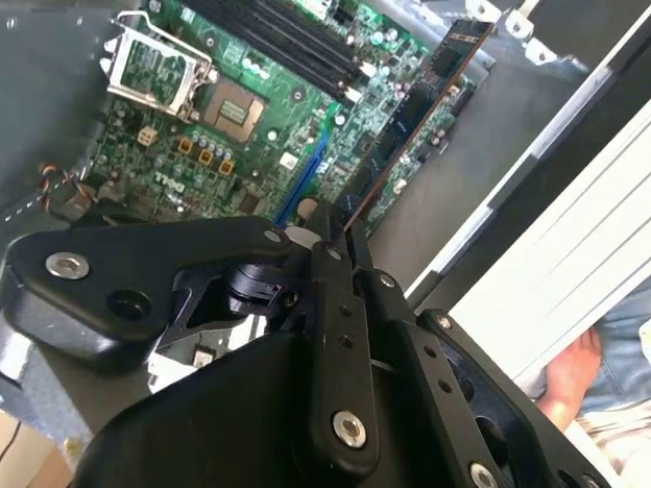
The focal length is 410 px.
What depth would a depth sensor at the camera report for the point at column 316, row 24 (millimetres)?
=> 299 millimeters
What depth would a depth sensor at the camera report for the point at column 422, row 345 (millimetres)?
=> 91 millimeters
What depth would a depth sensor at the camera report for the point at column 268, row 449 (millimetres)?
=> 62 millimeters
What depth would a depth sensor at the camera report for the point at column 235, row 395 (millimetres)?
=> 68 millimeters
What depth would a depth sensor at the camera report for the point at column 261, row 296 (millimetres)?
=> 113 millimeters
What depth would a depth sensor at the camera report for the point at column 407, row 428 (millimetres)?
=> 76 millimeters
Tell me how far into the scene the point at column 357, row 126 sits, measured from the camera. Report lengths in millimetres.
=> 341 millimeters
